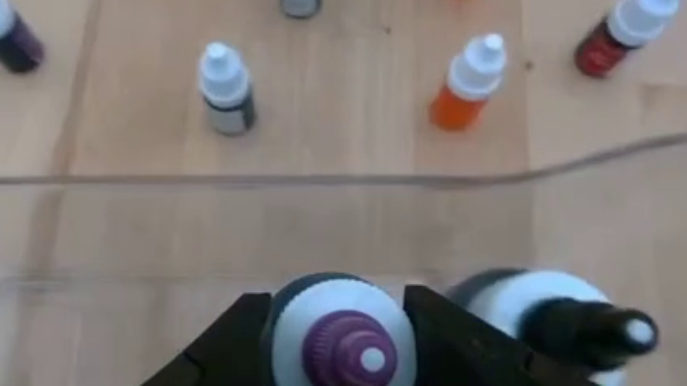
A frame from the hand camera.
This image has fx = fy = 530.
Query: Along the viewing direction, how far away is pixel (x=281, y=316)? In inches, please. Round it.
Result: Looks like 4 in.
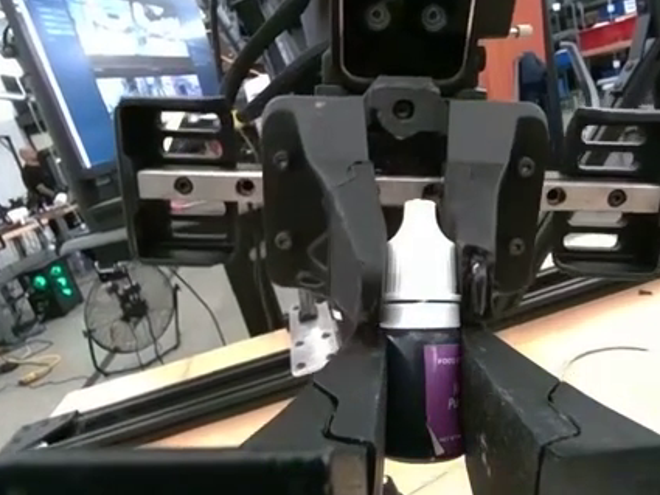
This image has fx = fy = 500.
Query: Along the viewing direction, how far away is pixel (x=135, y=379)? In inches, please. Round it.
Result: Looks like 25 in.
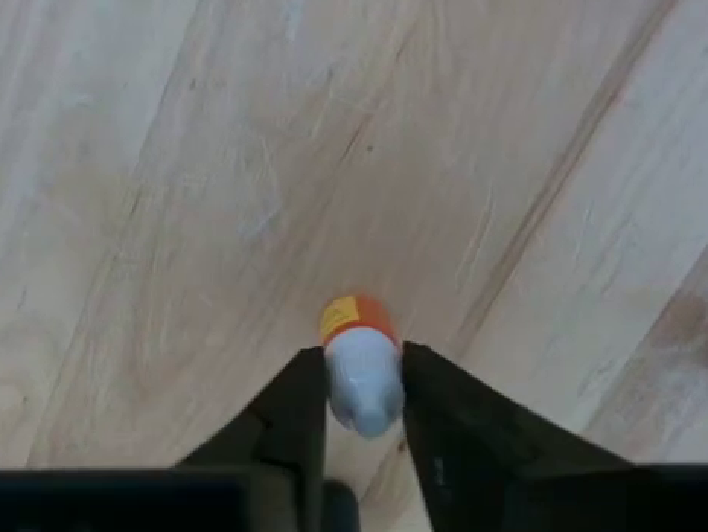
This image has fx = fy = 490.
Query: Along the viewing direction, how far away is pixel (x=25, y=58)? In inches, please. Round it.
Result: Looks like 4 in.
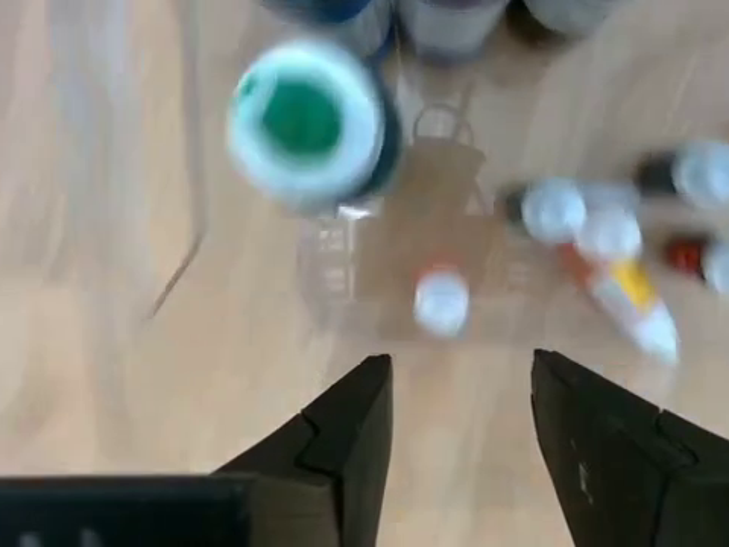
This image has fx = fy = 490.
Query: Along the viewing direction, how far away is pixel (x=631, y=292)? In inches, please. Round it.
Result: Looks like 6 in.
